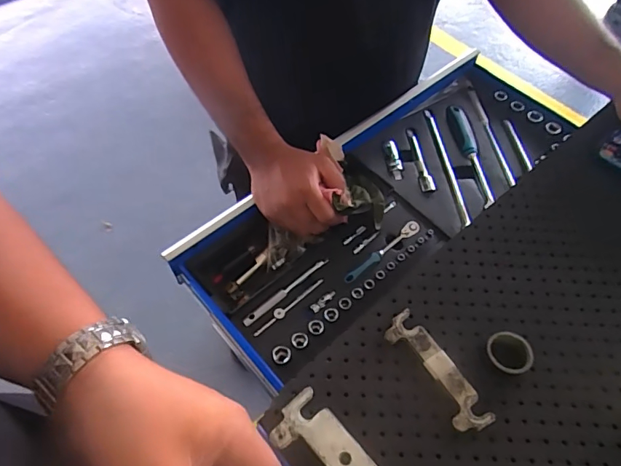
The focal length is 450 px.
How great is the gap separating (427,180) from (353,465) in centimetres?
40.5

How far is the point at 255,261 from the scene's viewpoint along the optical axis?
58.3cm

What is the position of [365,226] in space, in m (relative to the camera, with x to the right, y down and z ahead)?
(0.073, -0.008, 0.601)

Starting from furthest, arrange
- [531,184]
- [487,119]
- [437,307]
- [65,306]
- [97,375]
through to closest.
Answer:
[487,119] → [531,184] → [437,307] → [65,306] → [97,375]

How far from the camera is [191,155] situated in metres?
1.923

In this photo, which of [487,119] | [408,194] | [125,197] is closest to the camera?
[408,194]

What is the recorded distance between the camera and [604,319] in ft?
1.491

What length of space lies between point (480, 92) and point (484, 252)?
35.8cm

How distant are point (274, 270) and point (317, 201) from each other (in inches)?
4.71

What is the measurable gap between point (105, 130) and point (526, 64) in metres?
1.873

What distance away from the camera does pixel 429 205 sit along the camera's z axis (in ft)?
2.050

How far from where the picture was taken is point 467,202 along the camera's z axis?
0.629 metres

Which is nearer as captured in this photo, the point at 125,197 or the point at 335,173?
the point at 335,173

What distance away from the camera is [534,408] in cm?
40.8

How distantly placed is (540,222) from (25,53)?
2391 mm

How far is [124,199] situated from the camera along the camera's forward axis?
1.817m

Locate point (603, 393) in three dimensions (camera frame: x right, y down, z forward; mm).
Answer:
(268, 147, 415)

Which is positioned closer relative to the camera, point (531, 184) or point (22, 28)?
point (531, 184)

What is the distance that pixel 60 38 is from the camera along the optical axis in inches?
84.83

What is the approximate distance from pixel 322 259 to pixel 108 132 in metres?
1.680

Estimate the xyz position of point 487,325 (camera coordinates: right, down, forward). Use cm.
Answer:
(17.5, 9.1, 45.0)

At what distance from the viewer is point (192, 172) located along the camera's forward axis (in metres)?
1.892
